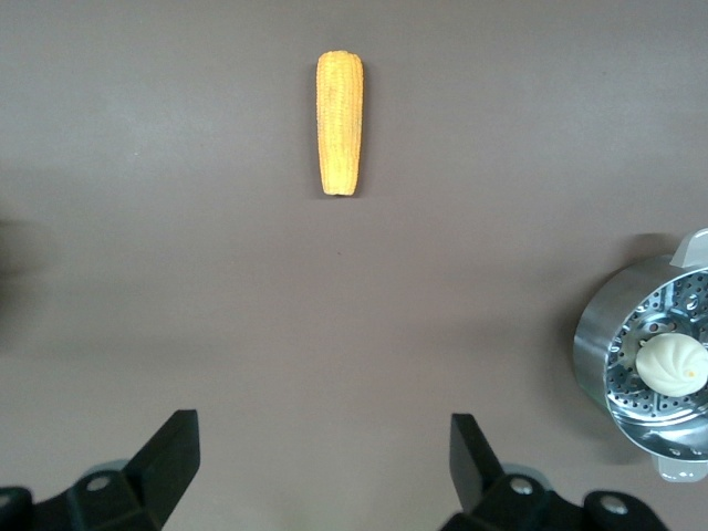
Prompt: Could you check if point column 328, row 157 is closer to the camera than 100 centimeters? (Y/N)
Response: Y

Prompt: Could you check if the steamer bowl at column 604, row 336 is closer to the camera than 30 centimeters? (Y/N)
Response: N

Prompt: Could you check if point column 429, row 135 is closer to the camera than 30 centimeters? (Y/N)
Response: N

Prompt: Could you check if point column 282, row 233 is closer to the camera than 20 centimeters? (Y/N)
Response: N

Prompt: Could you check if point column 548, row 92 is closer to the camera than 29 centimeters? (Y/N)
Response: N

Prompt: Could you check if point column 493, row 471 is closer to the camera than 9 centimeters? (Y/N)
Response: N

